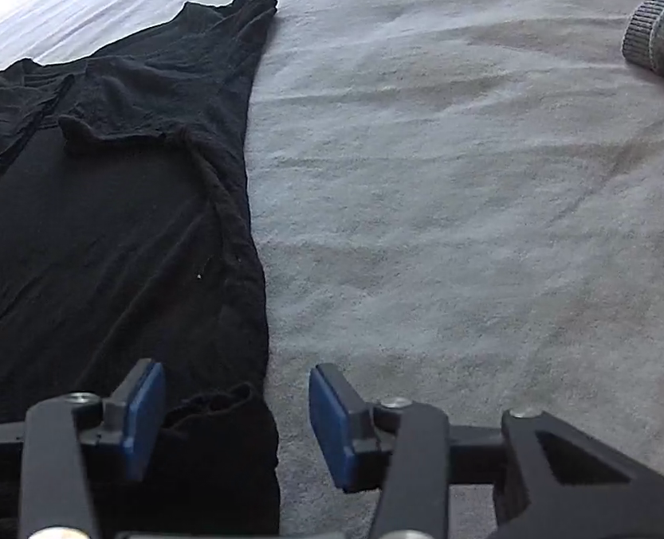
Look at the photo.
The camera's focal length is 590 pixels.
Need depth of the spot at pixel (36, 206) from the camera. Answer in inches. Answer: About 13.0 inches from the camera.
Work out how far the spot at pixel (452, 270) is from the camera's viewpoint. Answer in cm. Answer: That's 22.8 centimeters.
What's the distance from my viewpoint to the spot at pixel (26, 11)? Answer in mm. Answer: It's 687 millimeters away.
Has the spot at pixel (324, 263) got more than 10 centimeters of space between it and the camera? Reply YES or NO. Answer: YES
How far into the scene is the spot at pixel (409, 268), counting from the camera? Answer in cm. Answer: 23.4 centimeters or so.
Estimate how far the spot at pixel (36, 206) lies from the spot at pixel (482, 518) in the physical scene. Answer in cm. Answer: Estimated: 30.5 centimeters.
